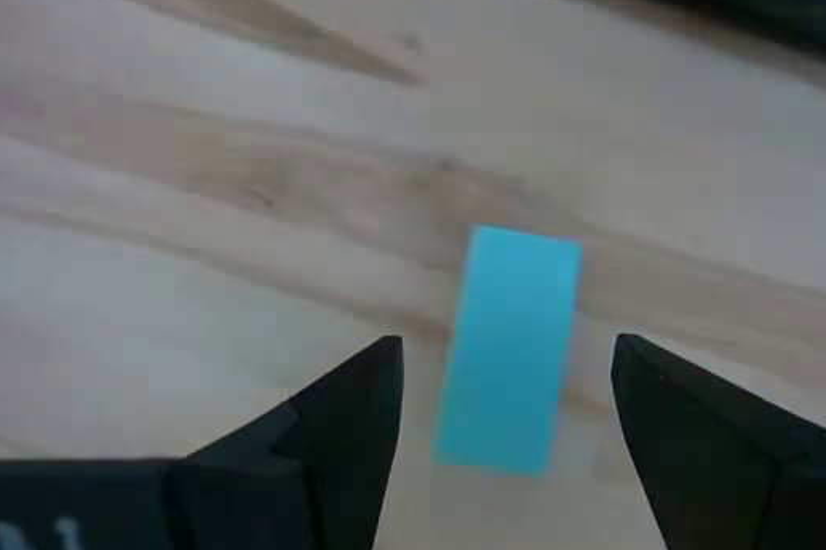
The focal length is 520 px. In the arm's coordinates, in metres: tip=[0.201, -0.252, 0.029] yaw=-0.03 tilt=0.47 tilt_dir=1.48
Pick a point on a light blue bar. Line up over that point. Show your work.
Light blue bar: pixel (507, 347)
Going straight down, the gripper lands at: (498, 353)
Error right in the image ≈ 0.002 m
Error up in the image ≈ 0.001 m
Image right, in the arm's axes = (cos(yaw), sin(yaw)) = (cos(-0.03), sin(-0.03)) = (1.000, -0.030)
Image up, in the arm's axes = (-sin(yaw), cos(yaw)) = (0.030, 1.000)
Move = error right × image right + error up × image up = 0.002 × (1.000, -0.030) + 0.001 × (0.030, 1.000) = (0.002, 0.001) m
New position = tip + move = (0.201, -0.252) + (0.002, 0.001) = (0.203, -0.251) m
Length of the move = √(0.002² + 0.001²) = 0.002 m
Lined up before moving (within 0.02 m)? 0.002 < 0.02, so yes
